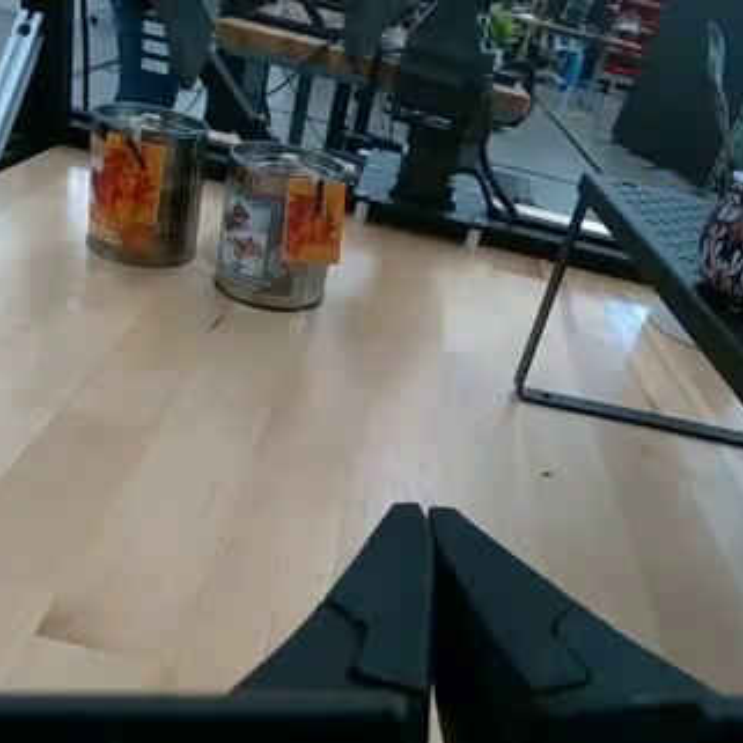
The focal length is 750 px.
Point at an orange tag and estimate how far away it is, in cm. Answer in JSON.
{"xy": [313, 197], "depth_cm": 45.2}
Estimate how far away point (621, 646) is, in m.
0.067
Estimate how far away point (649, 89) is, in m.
2.773
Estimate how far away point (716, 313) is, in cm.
25.0
